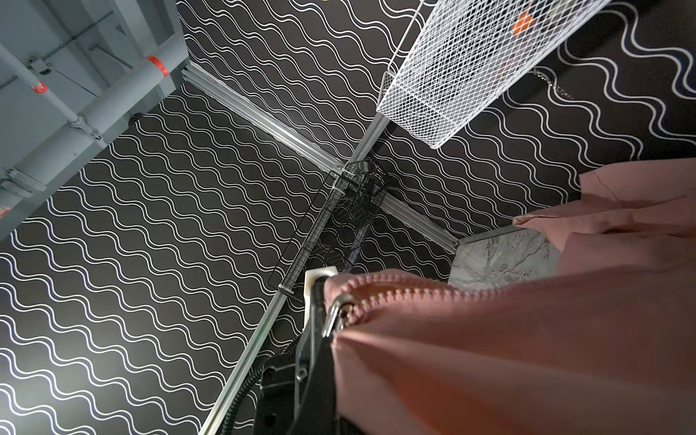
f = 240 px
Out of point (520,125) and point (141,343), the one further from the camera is point (141,343).
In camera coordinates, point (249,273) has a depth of 0.616 m.
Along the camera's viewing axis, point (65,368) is 0.475 m out.
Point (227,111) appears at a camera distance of 0.734 m.
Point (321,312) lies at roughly 0.107 m from the camera.
